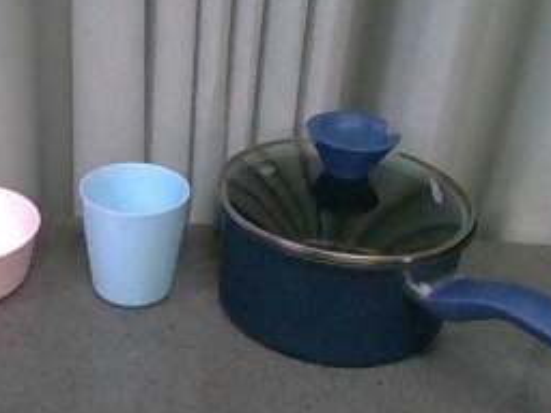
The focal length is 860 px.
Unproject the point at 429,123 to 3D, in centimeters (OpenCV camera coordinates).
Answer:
(11.1, -6.1, 66.9)

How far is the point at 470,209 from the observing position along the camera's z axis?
605mm

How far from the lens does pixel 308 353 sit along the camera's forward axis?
1.819 ft

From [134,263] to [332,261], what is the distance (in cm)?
13.7

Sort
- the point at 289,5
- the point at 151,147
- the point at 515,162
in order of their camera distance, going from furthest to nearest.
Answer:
1. the point at 515,162
2. the point at 151,147
3. the point at 289,5

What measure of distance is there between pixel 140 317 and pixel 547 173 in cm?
33.4

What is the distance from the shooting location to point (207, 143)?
2.137ft

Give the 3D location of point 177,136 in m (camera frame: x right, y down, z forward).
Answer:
(-0.074, -0.052, 0.645)

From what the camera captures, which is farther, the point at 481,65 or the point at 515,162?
the point at 515,162

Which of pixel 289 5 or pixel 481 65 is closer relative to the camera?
pixel 289 5

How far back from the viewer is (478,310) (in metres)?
0.515

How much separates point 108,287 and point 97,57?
0.165 m

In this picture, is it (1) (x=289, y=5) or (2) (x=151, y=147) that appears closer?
(1) (x=289, y=5)

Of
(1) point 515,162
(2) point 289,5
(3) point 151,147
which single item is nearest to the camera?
(2) point 289,5

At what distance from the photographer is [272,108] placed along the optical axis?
65.0 cm

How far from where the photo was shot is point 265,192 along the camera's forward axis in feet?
1.983

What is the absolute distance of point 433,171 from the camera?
0.647m

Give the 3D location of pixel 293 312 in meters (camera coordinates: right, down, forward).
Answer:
(0.010, 0.067, 0.546)

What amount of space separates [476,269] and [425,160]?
0.304 feet

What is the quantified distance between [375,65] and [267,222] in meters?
0.176

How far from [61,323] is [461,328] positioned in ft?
0.892

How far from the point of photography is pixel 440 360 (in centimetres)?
57.4

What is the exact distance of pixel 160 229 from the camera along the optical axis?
0.565 meters
